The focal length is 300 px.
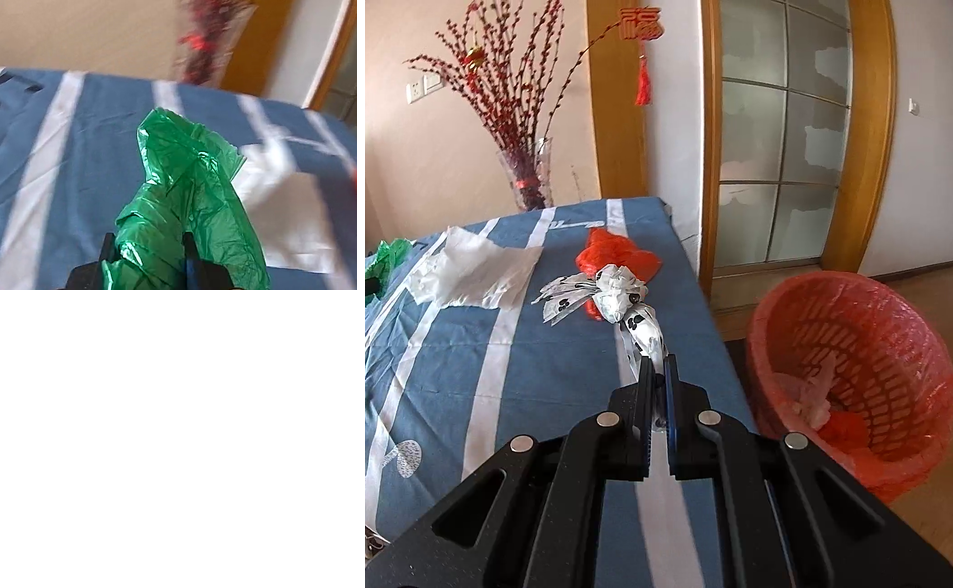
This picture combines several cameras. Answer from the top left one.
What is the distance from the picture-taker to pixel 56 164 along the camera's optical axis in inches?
10.13

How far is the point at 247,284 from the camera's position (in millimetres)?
113

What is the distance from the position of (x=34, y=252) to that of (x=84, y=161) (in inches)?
4.22

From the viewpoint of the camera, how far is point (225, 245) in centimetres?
12.1

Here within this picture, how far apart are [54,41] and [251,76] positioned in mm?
588

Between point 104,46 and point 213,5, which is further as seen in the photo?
point 104,46

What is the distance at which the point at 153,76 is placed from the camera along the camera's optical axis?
2.829 feet

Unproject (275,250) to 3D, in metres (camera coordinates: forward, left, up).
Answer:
(0.229, -0.084, -0.087)

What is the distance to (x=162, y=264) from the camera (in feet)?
0.315

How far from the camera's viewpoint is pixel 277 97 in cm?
96.1

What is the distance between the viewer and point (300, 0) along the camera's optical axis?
2.470 feet

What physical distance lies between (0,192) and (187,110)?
0.253 meters

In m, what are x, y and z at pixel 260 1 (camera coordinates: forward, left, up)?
(0.731, -0.232, 0.400)

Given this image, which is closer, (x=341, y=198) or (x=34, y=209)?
(x=34, y=209)

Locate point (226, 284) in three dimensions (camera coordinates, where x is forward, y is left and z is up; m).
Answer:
(0.082, -0.015, -0.042)

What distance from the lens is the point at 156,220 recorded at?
0.109 m

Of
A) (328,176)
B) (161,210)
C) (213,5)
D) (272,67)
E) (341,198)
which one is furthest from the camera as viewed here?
(272,67)

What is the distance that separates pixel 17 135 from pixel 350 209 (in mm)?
388

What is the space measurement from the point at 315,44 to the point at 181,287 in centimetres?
95.5

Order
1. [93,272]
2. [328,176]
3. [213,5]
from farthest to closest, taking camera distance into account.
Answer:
[213,5] > [328,176] > [93,272]

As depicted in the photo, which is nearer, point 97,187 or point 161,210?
point 161,210

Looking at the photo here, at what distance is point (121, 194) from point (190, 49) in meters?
0.322

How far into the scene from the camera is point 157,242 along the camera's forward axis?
0.332 feet
